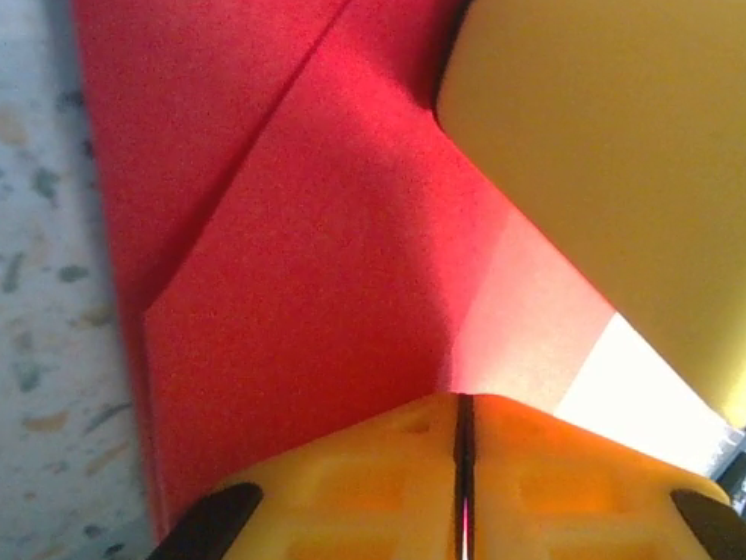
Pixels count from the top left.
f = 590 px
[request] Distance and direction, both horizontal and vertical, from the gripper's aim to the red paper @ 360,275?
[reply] Left by 12 mm, then up by 36 mm
